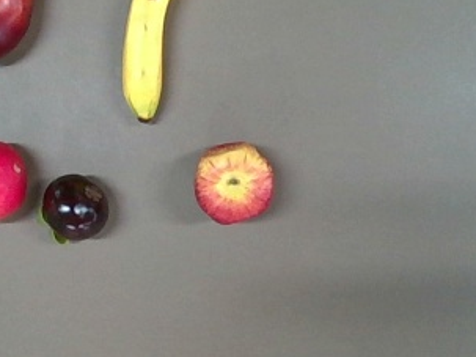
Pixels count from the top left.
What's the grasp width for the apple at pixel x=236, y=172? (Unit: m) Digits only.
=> 0.065
